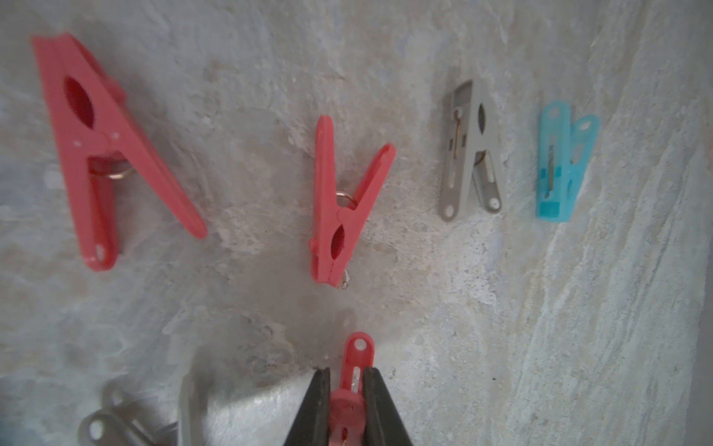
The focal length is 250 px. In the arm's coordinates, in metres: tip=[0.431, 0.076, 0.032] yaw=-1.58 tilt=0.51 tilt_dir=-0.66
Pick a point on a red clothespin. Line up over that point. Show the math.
Red clothespin: at (359, 349)
Where the gripper would land: (345, 376)
Error right in the picture ≈ 0.010 m
Error up in the picture ≈ 0.004 m
Picture right, in the arm's axes = (cos(yaw), sin(yaw)) = (cos(-1.58), sin(-1.58)) = (-0.009, -1.000)
Picture up, in the arm's axes = (-sin(yaw), cos(yaw)) = (1.000, -0.009)
Move = error right × picture right + error up × picture up = 0.010 × (-0.009, -1.000) + 0.004 × (1.000, -0.009) = (0.004, -0.010) m
Target = tip + move = (0.431, 0.076) + (0.004, -0.010) = (0.435, 0.066) m
Distance to move = √(0.004² + (-0.010)²) = 0.011 m
Lined up to begin with (within 0.02 m)? 0.011 < 0.02, so yes
